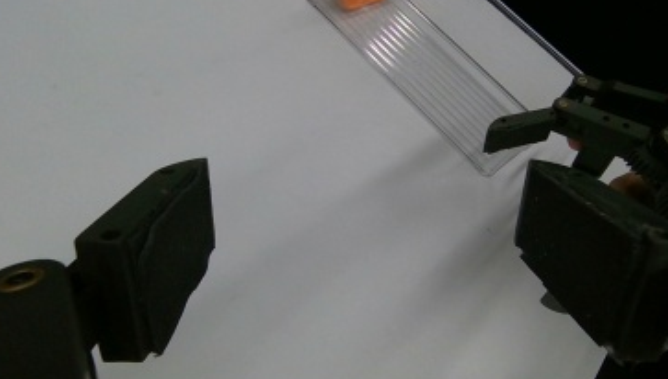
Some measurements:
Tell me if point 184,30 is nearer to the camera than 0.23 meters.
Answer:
no
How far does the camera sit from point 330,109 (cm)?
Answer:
33.3 centimeters
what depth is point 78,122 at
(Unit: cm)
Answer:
26.5 centimeters
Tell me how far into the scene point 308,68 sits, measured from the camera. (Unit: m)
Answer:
0.350 meters
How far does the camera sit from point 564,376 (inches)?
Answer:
10.8 inches
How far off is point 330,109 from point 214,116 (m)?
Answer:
0.094 meters
